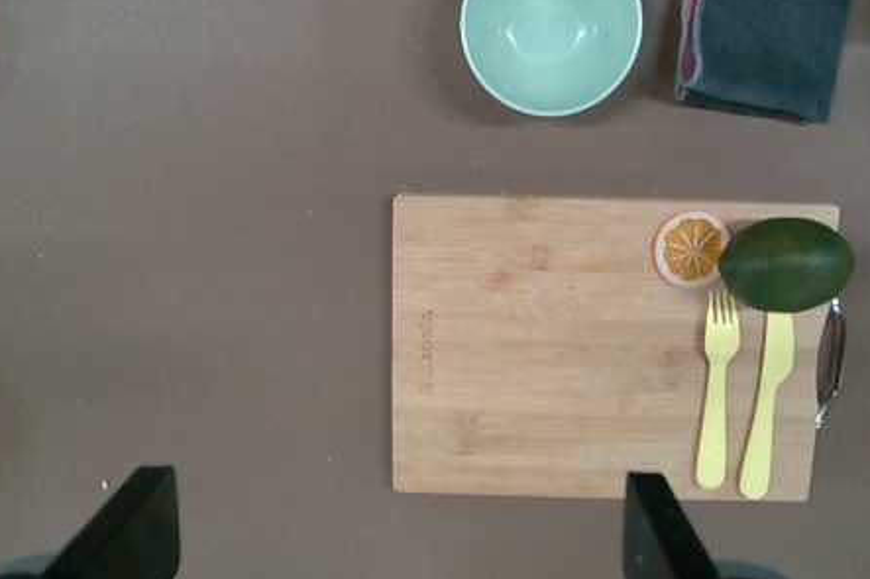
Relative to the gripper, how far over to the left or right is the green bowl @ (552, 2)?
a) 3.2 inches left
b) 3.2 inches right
b
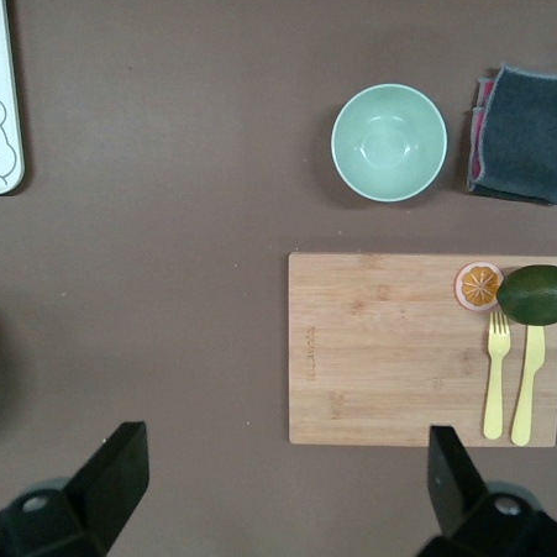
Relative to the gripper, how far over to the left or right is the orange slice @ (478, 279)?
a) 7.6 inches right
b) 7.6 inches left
a
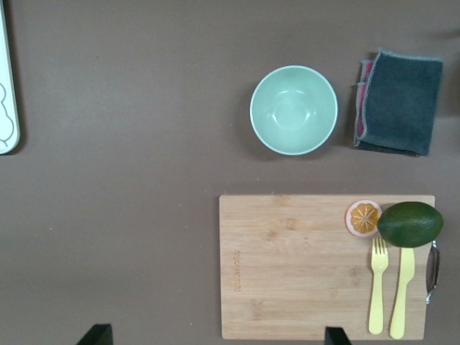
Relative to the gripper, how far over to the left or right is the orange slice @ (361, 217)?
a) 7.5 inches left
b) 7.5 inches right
b
